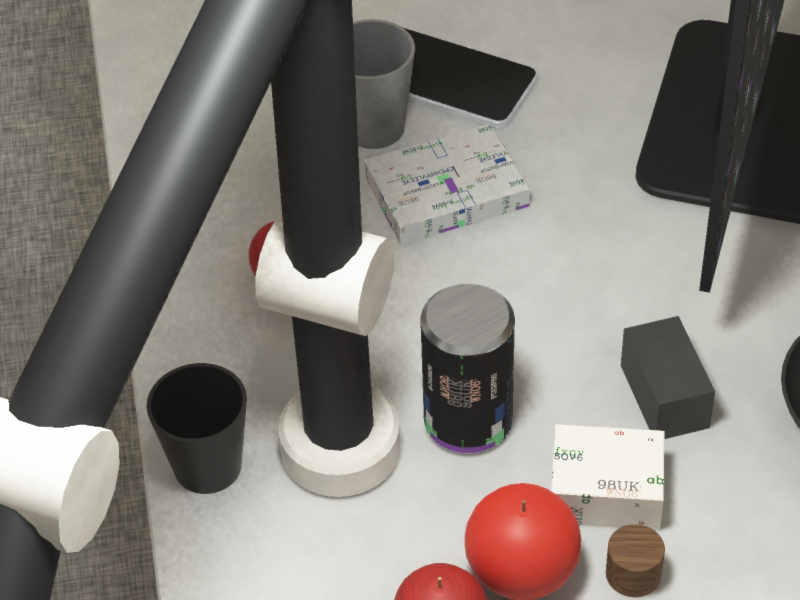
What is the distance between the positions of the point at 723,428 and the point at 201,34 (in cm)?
58.0

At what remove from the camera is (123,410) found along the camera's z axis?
230.3 cm

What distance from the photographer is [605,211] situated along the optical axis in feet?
5.283

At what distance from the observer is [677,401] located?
1425 millimetres

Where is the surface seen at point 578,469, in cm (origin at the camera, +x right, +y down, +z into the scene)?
(12.6, 12.0, 139.4)

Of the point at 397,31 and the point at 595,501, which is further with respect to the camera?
the point at 397,31

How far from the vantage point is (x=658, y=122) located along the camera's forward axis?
5.454 feet

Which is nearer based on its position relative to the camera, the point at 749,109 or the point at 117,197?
the point at 117,197

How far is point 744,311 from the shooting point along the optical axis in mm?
1535

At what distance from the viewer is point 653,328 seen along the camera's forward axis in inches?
57.85

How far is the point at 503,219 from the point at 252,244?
21.2cm

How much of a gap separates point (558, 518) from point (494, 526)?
0.044 meters

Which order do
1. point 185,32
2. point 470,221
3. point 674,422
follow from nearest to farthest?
point 674,422, point 470,221, point 185,32

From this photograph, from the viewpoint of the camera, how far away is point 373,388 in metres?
1.451

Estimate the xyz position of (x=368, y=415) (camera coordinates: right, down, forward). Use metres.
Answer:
(-0.022, 0.082, 1.407)

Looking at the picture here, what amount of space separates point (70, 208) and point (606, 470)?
1.284 metres

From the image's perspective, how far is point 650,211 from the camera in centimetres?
160.9
